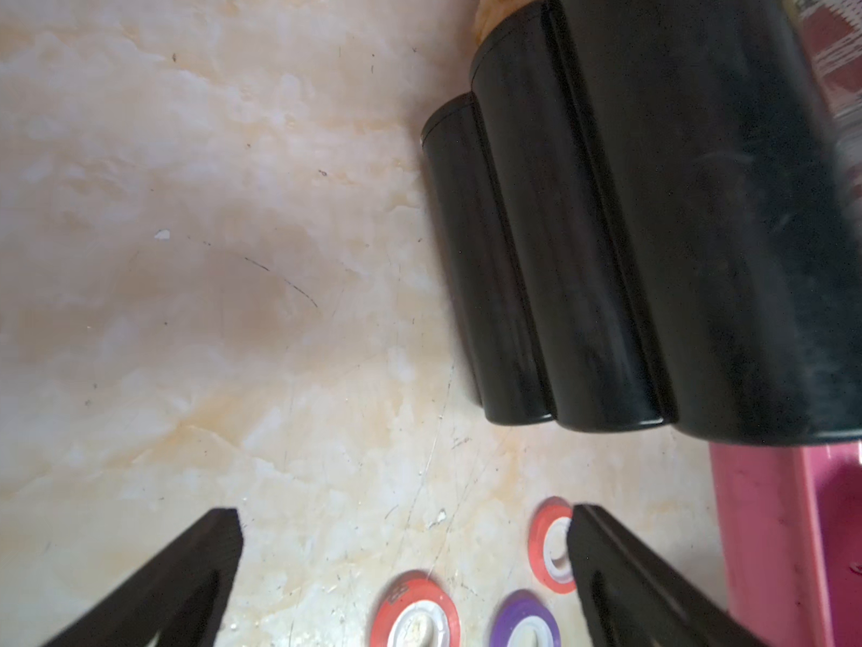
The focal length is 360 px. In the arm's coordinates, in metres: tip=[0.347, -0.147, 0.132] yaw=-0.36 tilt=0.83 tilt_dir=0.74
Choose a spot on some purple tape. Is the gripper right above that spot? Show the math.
Purple tape: at (525, 616)
Going straight down, the gripper lands at: (305, 469)
Offset right in the image ≈ 0.147 m
Offset up in the image ≈ -0.092 m
Image right, in the arm's axes = (cos(yaw), sin(yaw)) = (cos(-0.36), sin(-0.36)) = (0.936, -0.352)
Image up, in the arm's axes = (-sin(yaw), cos(yaw)) = (0.352, 0.936)
Move = offset right · image right + offset up · image up = 0.147 · (0.936, -0.352) + (-0.092) · (0.352, 0.936) = (0.105, -0.138) m
Target = tip + move = (0.347, -0.147) + (0.105, -0.138) = (0.452, -0.285) m
Length of the move = √(0.105² + (-0.138)²) = 0.173 m
Lined up (within 0.02 m)? 0.173 ≥ 0.02, so no
